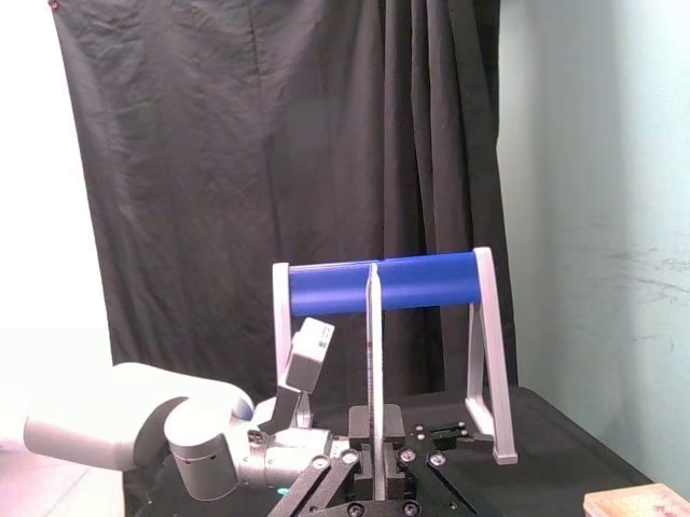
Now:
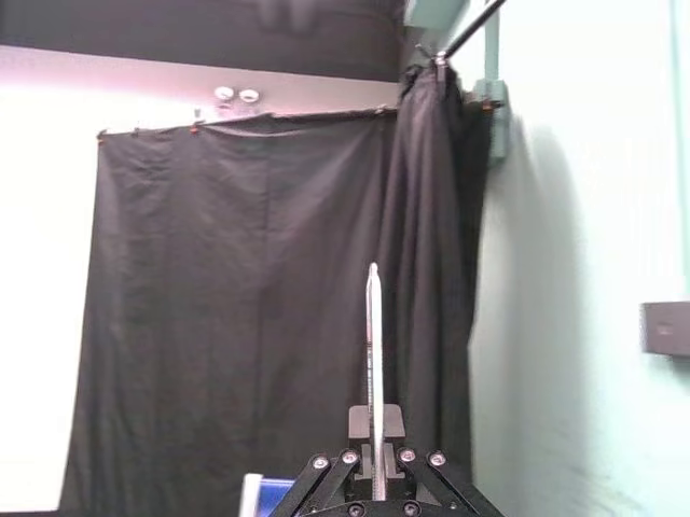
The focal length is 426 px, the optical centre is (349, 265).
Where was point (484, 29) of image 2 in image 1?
out of view
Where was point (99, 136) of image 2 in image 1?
[52, 2]
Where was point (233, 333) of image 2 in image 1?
[243, 192]
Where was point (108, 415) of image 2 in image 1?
[138, 294]
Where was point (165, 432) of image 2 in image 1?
[196, 301]
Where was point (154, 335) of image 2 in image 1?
[164, 209]
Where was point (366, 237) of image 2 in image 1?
[368, 60]
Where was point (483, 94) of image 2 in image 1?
out of view
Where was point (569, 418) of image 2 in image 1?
[609, 206]
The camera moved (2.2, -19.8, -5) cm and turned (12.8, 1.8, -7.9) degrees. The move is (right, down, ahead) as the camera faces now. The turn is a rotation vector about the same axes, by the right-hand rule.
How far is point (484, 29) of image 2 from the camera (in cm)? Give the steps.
Same point in image 1: out of view, so can't triangulate
Estimated depth: about 141.7 cm
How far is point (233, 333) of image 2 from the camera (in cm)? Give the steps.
Same point in image 1: (243, 192)
Lens distortion: small
With the camera's turn undone = (243, 192) rotated by (-12.8, -1.8, 7.9) degrees = (235, 273)
Shift in y = 273 - 333 = -60 px
Pixels from centre = 273 - 265 = 8 px
Depth = (focal length * move down - pixels from centre * move ahead) / shift = (426 * (-19.8) - 8 * (-5)) / (-60) = (-8434.8 - (-40)) / (-60) = -8394.8 / (-60) = 139.9 cm
